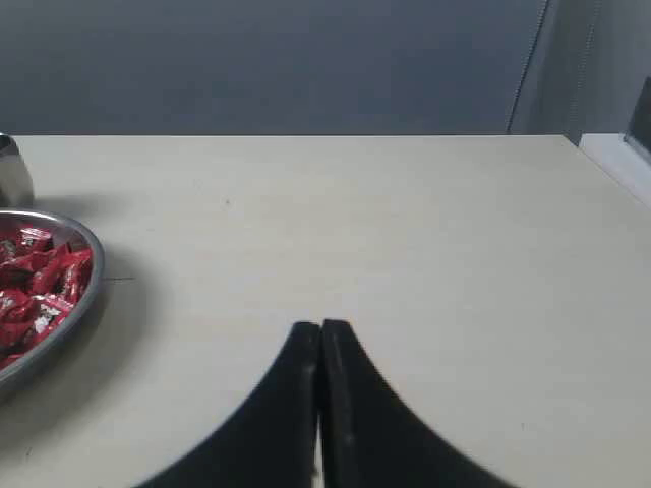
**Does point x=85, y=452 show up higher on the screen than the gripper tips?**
No.

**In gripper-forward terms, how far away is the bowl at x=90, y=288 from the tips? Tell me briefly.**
Roughly 21.8 cm.

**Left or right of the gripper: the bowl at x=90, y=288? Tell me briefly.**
Confirmed: left.

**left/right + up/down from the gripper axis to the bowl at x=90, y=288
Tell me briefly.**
Go 16.2 cm to the left and 9.7 cm down.

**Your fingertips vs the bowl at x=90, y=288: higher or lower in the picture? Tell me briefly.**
In the picture, the fingertips appear lower than the bowl at x=90, y=288.

